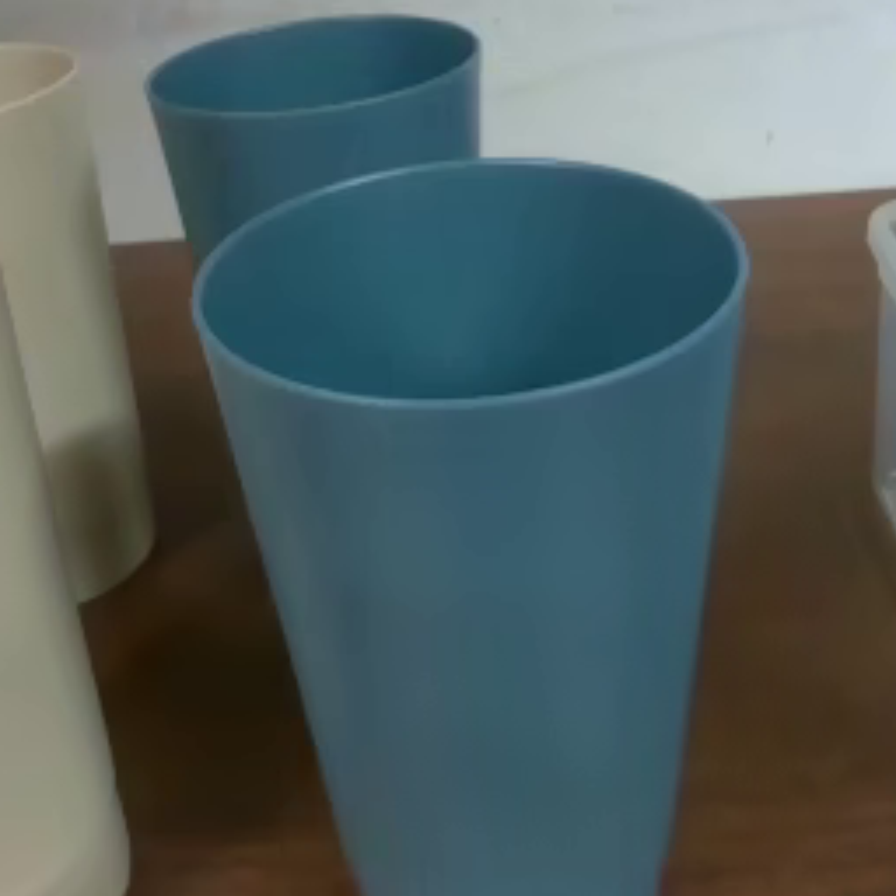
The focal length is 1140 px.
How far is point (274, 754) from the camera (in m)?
0.318
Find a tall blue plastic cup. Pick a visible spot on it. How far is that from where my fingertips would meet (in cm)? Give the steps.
Where the fingertips would meet: pixel (381, 772), depth ≈ 9.5 cm
Tall blue plastic cup: pixel (470, 313), depth ≈ 24.1 cm
Forward = object depth - fingertip depth = 24.1 - 9.5 = 14.6 cm
Right of the fingertips ≈ 1.7 cm
Down from the fingertips ≈ -4.6 cm
Straight-line distance = √(forward² + right² + down²) = √(14.6² + 1.7² + (-4.6)²) = 15.4 cm
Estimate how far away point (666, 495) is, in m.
0.174
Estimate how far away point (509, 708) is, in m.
0.187
